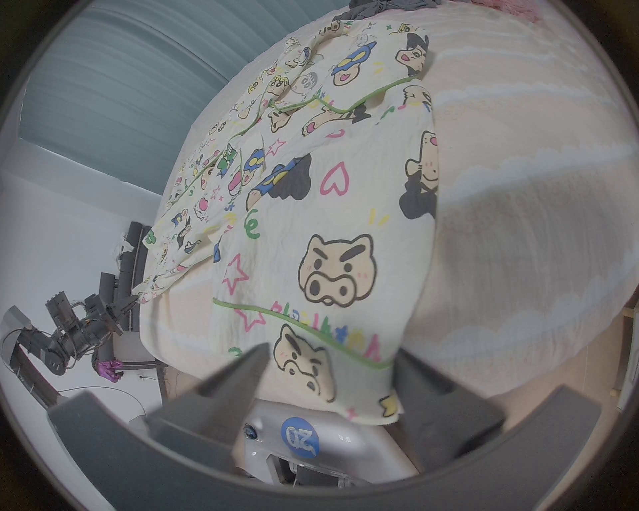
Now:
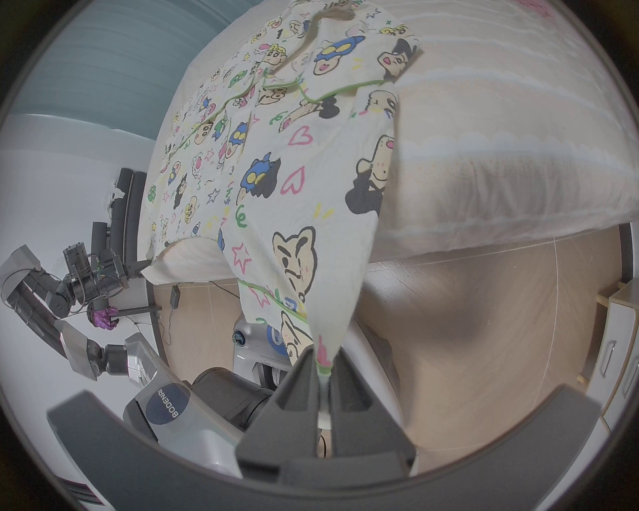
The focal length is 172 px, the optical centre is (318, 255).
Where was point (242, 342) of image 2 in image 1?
[253, 437]
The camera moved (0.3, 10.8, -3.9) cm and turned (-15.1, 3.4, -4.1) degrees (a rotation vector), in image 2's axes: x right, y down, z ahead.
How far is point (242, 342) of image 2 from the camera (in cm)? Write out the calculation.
Match in image 1: (253, 437)
Lens distortion: too large to triangulate
Depth ≈ 41.2 cm
